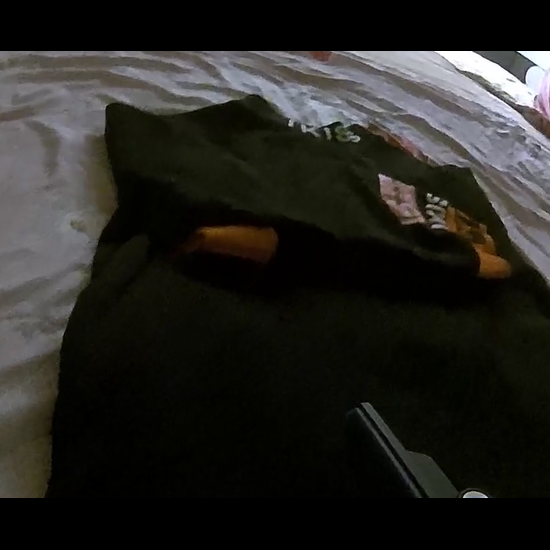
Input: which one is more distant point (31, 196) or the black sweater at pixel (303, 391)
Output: point (31, 196)
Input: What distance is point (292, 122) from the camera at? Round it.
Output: 0.42 meters
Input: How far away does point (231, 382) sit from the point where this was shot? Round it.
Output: 0.18 meters
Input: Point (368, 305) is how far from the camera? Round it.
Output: 0.26 meters
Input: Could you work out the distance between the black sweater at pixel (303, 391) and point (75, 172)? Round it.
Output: 0.22 meters
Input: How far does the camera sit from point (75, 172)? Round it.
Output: 0.28 meters
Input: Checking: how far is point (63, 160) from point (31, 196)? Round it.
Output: 0.05 meters
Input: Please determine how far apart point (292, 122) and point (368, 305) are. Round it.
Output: 0.24 meters
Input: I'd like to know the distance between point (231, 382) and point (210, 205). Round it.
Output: 0.12 meters
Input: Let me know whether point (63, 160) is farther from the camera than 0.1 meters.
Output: yes
